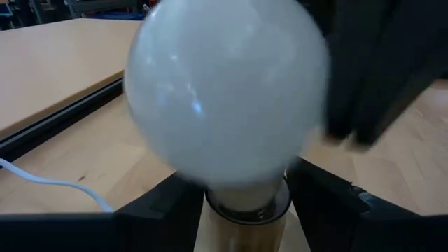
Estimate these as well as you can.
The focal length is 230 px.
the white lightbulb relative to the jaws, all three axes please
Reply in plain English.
Travel 1.0 centimetres to the left, 4.9 centimetres up and 4.3 centimetres back.
